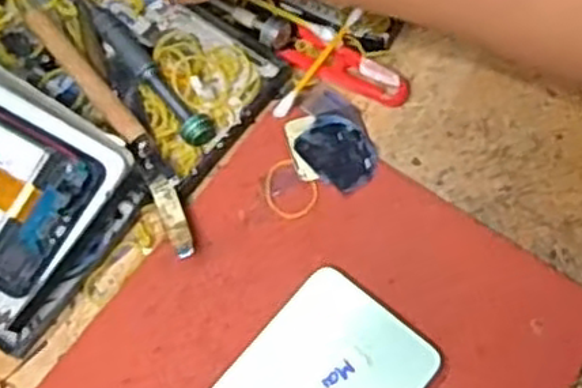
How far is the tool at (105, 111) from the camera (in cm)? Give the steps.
Edges: (30, 6), (193, 254)
True size parallel to the image plane ~ 14.7 cm
Apparent size = sqrt((193 - 30)**2 + (254 - 6)**2) = 297 px
Focal length ~ 870 px
Depth = focal length * true size / apparent size = 870 * 14.7 / 297 = 43.1 cm
